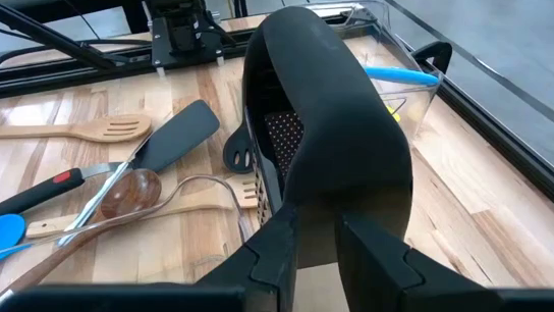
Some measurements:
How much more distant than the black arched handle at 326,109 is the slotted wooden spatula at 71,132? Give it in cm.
38.0
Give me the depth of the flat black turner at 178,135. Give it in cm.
42.8
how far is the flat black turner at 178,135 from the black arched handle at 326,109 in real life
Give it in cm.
35.3
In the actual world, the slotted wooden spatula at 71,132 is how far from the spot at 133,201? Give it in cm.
20.4
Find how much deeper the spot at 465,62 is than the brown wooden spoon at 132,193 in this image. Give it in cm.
181.7
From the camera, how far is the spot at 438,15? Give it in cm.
270.8
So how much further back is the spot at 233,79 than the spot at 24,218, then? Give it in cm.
19.4
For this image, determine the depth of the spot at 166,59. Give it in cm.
58.7
